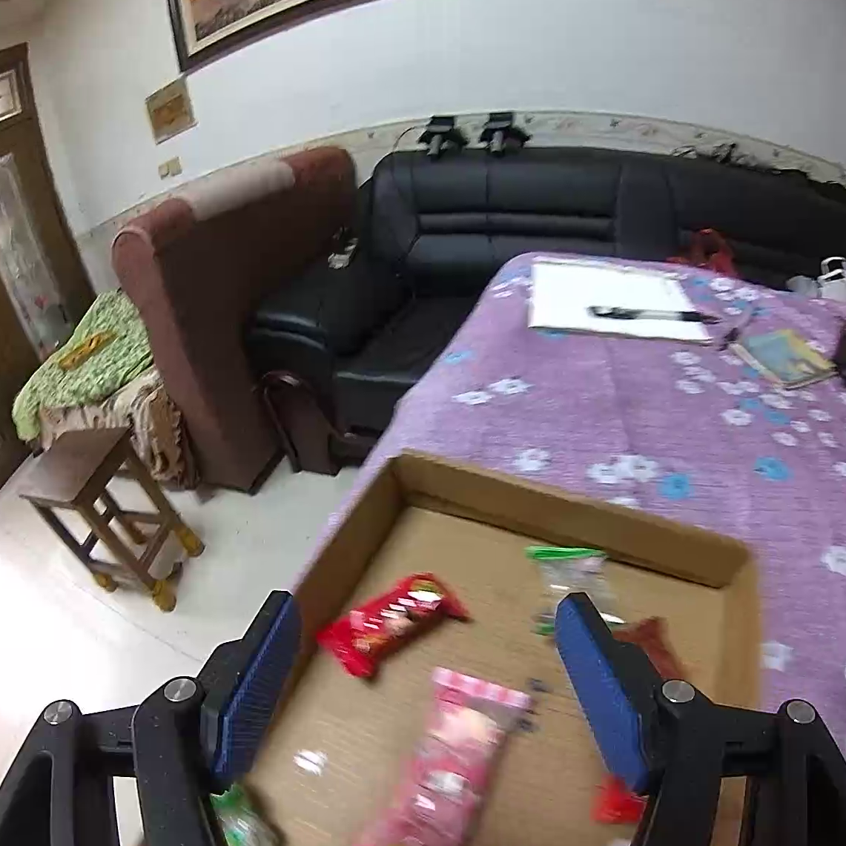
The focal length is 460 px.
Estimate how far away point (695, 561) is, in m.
0.203
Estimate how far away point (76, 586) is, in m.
1.224
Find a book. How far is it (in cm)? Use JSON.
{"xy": [788, 356], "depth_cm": 34.8}
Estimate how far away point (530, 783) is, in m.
0.154
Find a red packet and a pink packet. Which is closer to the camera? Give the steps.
Red packet: at (387, 621), depth ≈ 19.8 cm
Pink packet: at (443, 774), depth ≈ 14.6 cm
Comparison: 14.6 < 19.8
Closer to the camera: pink packet
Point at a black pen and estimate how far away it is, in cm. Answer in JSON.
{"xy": [652, 314], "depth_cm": 42.2}
